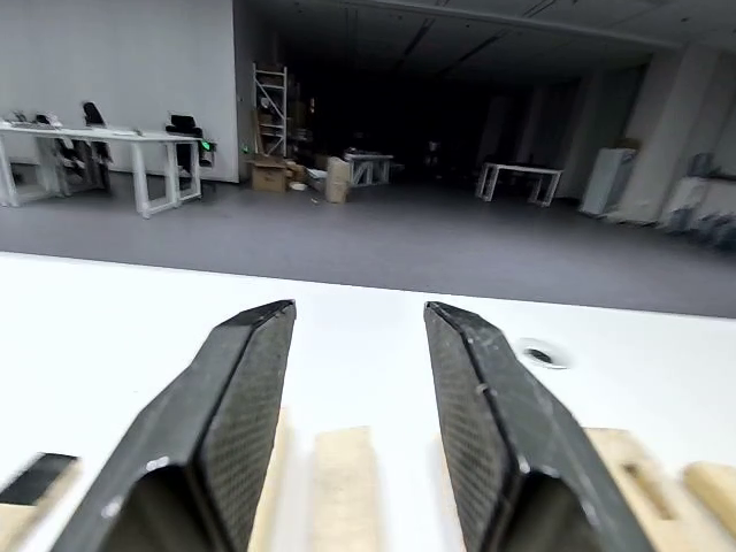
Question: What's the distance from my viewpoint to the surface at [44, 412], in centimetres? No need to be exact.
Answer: 23 centimeters.

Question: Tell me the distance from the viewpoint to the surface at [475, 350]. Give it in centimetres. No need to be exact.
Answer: 7 centimeters.

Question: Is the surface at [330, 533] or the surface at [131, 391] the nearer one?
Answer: The surface at [330, 533].

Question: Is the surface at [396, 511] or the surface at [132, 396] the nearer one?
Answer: The surface at [396, 511].

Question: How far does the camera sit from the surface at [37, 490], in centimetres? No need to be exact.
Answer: 17 centimeters.

